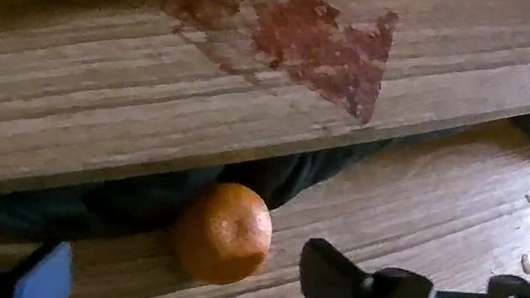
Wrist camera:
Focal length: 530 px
(1) Judging by the image, how wide do you think the small orange @ [220, 235] is in centimeters? Round it. Answer in JSON.
Solution: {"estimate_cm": 3}
